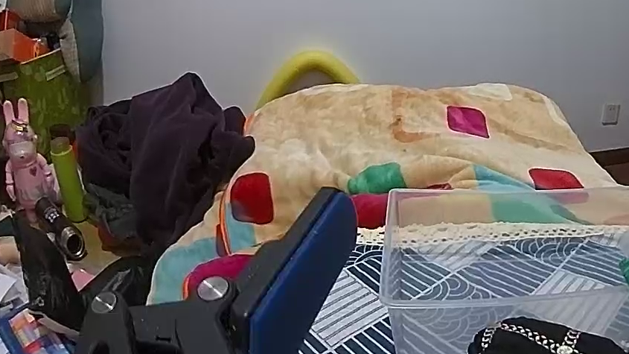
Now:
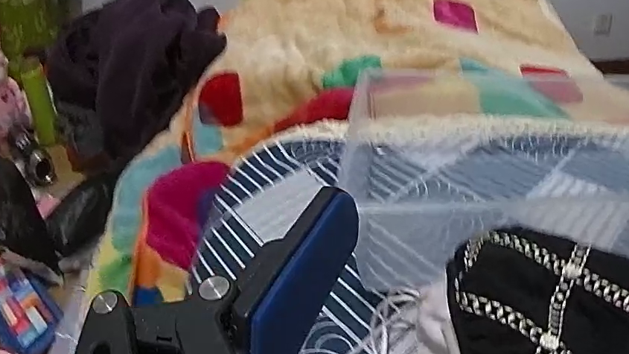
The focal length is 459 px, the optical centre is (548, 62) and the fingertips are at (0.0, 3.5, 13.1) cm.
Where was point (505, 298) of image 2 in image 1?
out of view
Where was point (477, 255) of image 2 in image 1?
[491, 340]
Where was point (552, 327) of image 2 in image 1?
out of view
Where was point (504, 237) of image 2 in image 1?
[512, 326]
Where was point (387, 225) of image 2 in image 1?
[417, 318]
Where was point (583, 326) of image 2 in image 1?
out of view
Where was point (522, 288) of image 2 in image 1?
out of view
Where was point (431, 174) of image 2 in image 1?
[452, 275]
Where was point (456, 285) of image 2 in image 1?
out of view
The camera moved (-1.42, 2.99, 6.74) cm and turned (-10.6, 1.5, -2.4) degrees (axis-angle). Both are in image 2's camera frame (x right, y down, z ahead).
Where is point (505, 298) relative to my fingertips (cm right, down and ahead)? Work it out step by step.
Match in image 1: out of view, so can't triangulate
Depth by eye ~ 17.4 cm
Right of the camera ~ -1.8 cm
Down from the camera ~ 9.9 cm
From the fingertips = (right, down, depth) - fingertips = (-1.8, 9.9, 17.4) - (0.0, 3.5, 13.1) = (-1.8, 6.4, 4.3) cm
Between the fingers? no
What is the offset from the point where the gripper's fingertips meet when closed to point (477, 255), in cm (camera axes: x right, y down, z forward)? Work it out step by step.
Match in image 1: (491, 340)
Lens distortion: too large to triangulate
Depth by eye ~ 19.1 cm
Right of the camera ~ -3.2 cm
Down from the camera ~ 8.7 cm
From the fingertips = (right, down, depth) - fingertips = (-3.2, 8.7, 19.1) - (0.0, 3.5, 13.1) = (-3.2, 5.2, 6.0) cm
Between the fingers? no
